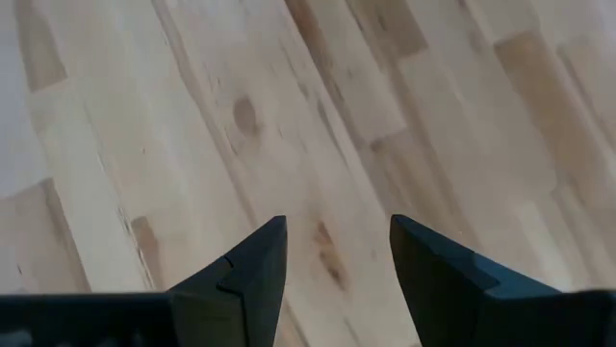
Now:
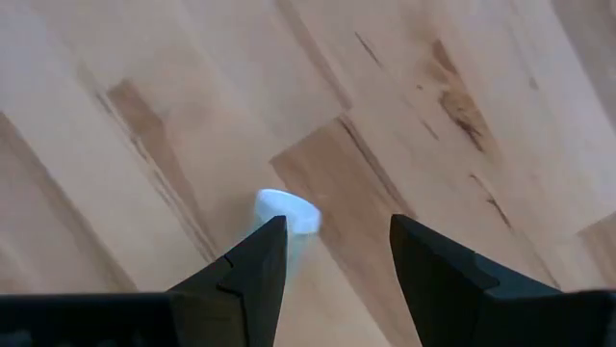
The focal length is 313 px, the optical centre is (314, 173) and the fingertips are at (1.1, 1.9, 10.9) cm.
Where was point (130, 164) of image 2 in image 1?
[131, 265]
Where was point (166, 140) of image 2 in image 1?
[158, 254]
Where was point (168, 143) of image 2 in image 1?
[159, 256]
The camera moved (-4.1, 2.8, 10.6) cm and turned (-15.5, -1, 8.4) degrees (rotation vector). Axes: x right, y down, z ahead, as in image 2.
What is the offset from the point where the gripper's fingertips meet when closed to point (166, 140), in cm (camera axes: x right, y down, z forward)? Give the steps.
Same point in image 1: (158, 254)
Lens distortion: small
With the camera's turn undone = (158, 254) rotated by (15.5, 1, -8.4) degrees = (178, 188)
Shift in y = 188 - 140 = 48 px
Pixels from centre = 188 - 173 = 15 px
Depth = (focal length * move down - pixels from centre * move ahead) / shift = (313 * 2.8 - 15 * 10.6) / 48 = (876.4 - 159) / 48 = 717.4 / 48 = 14.9 cm
Right of the camera = (x - centre x) * depth / focal length = (166 - 314) * 14.9 / 313 = -7.0 cm
Down from the camera = (y - centre y) * depth / focal length = (140 - 173) * 14.9 / 313 = -1.6 cm
Offset = (right, down, depth) - fingertips = (-7.0, -1.6, 14.9) - (1.1, 1.9, 10.9) = (-8.1, -3.5, 4.0) cm
Between the fingers? no
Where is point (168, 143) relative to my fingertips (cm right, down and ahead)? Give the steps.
Same point in image 1: (159, 256)
Lens distortion: small
With the camera's turn undone = (159, 256) rotated by (15.5, 1, -8.4) degrees = (179, 190)
Shift in y = 190 - 143 = 47 px
Pixels from centre = 190 - 173 = 17 px
Depth = (focal length * move down - pixels from centre * move ahead) / shift = (313 * 2.8 - 17 * 10.6) / 47 = (876.4 - 180.2) / 47 = 696.2 / 47 = 14.8 cm
Right of the camera = (x - centre x) * depth / focal length = (168 - 314) * 14.8 / 313 = -6.9 cm
Down from the camera = (y - centre y) * depth / focal length = (143 - 173) * 14.8 / 313 = -1.4 cm
Offset = (right, down, depth) - fingertips = (-6.9, -1.4, 14.8) - (1.1, 1.9, 10.9) = (-8.0, -3.3, 3.9) cm
Between the fingers? no
